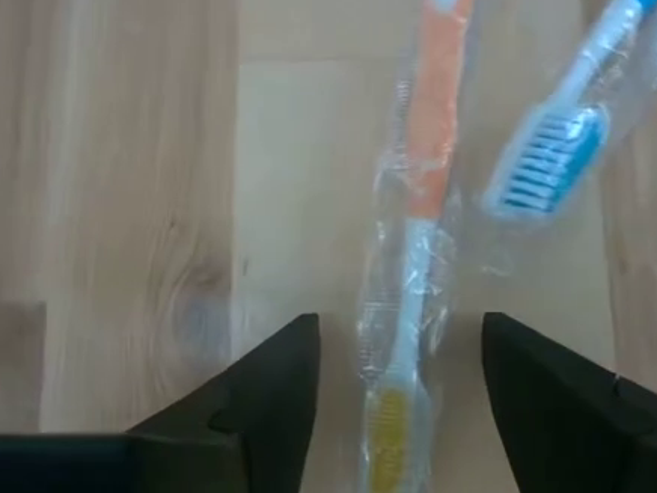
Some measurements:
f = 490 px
Prompt: Estimate the camera's range to the orange-and-white toothbrush at [428, 140]. No need to be exact.
Response: 4 inches

Prompt: End effector frame, image vertical: up or down toward the orange-and-white toothbrush at [428, 140]?
Response: up

